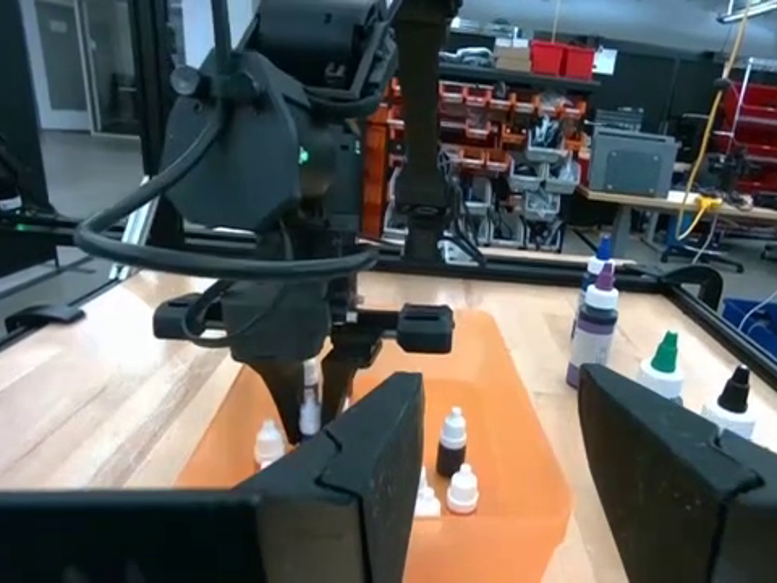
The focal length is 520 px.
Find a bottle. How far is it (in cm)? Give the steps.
Position in the image: (599, 316)
Opposite edges: (576, 321), (614, 331)
Apparent size = √((614 - 576)² + (331 - 321)²) = 39 px
Actual size ≈ 3.5 cm
Depth = focal length · actual size / apparent size = 520 · 3.5 / 39 = 46.7 cm
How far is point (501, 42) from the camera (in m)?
2.146
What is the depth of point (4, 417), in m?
0.367
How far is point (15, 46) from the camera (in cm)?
241.8
